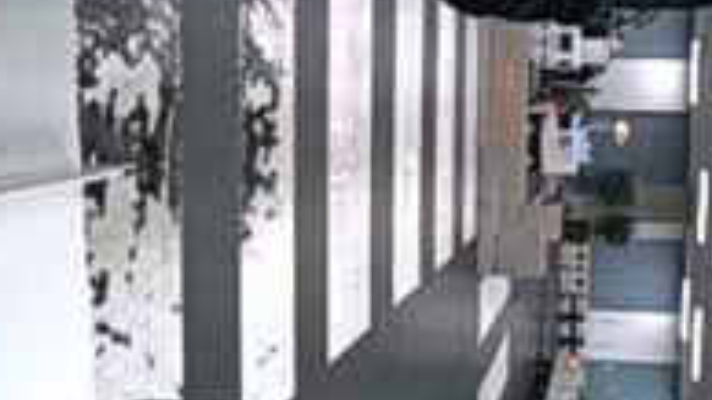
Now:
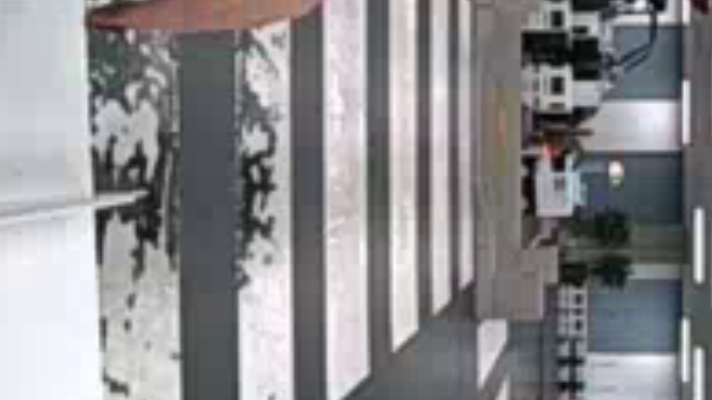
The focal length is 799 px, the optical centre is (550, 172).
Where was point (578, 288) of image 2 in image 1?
[580, 245]
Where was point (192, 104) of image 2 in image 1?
[194, 57]
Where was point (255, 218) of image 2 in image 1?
[257, 172]
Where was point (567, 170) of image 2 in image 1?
[573, 128]
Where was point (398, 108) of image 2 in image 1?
[403, 63]
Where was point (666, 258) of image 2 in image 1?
[669, 218]
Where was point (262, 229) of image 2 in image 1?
[264, 183]
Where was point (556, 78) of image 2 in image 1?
[564, 36]
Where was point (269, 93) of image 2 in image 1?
[273, 47]
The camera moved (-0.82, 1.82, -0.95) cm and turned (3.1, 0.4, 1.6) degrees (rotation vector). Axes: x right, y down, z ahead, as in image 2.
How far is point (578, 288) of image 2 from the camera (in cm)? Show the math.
Same point in image 1: (580, 245)
Lens distortion: small
Without the rotation = (580, 245) rotated by (-3.1, -0.4, -1.6) degrees = (577, 288)
Shift in x = 577 - 578 = -1 px, too small to triangulate
Depth by eye: about 1434.8 cm
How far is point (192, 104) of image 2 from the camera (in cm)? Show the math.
Same point in image 1: (194, 57)
Lens distortion: small
Without the rotation = (194, 57) rotated by (-3.1, -0.4, -1.6) degrees = (187, 111)
Shift in y = 111 - 104 = 7 px, too small to triangulate
Depth by eye: about 212.0 cm
